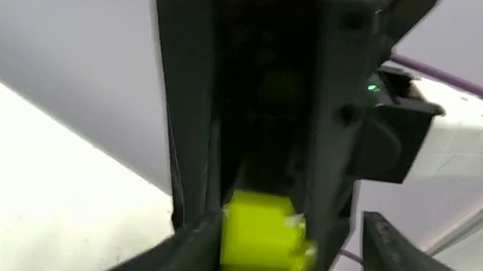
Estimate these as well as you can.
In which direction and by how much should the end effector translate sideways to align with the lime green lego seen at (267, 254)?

From here, 6 mm left.

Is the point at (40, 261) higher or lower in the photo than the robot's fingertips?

The point at (40, 261) is lower in the photo.

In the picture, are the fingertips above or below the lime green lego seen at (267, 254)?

The fingertips appear above the lime green lego seen at (267, 254) in the picture.

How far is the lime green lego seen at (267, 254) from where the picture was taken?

That's 132 mm.

